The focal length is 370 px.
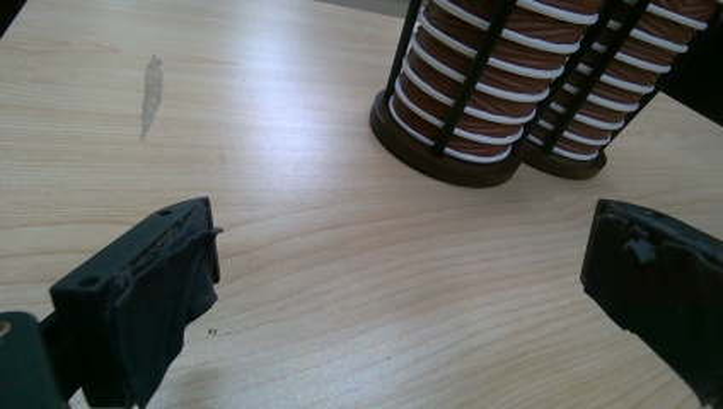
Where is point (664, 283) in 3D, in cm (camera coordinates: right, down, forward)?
(5.9, 1.5, 7.1)

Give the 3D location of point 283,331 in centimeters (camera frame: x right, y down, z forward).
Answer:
(-2.7, 4.4, 12.9)

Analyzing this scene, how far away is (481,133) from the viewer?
0.699 feet

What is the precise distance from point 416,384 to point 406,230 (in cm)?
7.5

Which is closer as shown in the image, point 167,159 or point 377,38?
point 167,159

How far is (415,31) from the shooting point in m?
0.230

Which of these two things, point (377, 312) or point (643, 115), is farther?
point (643, 115)

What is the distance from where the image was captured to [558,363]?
14.9 centimetres

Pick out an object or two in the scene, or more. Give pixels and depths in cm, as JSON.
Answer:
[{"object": "holder", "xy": [478, 162], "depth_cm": 22.7}]

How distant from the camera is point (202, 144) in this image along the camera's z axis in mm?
191

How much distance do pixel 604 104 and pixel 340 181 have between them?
184mm

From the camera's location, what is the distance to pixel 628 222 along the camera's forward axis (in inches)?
3.08

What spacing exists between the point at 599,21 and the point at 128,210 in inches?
9.78

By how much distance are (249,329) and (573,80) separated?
0.244m

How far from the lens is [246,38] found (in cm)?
30.6

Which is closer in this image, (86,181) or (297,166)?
(86,181)

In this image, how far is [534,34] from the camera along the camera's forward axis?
0.174 meters

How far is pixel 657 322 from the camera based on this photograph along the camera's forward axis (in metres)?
0.074
